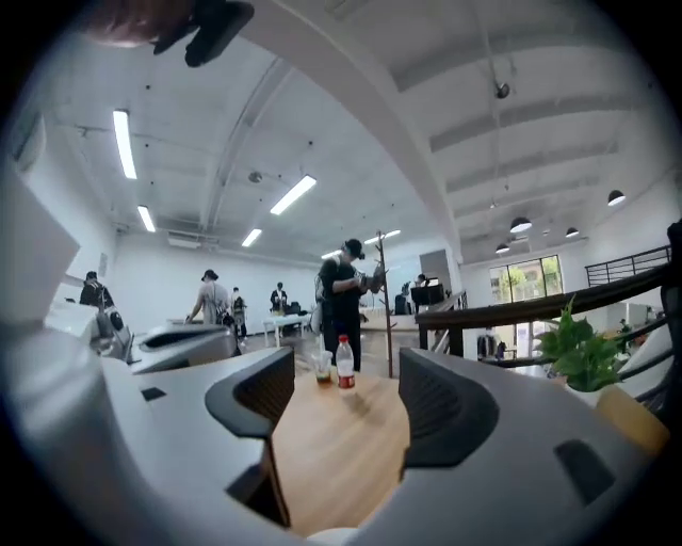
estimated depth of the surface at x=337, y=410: 18 in
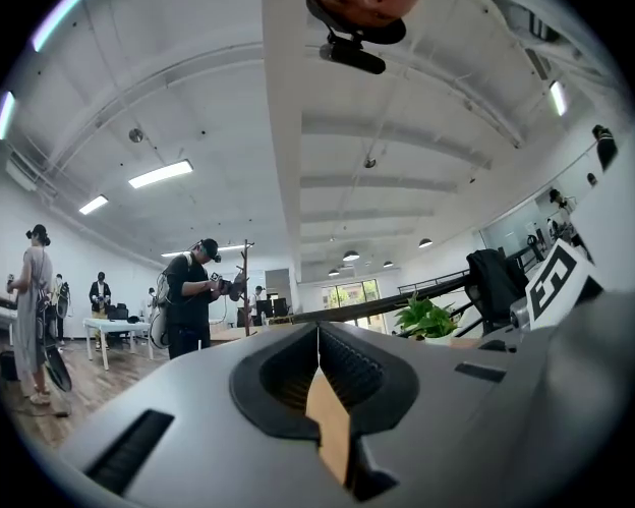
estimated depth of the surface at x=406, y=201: 190 in
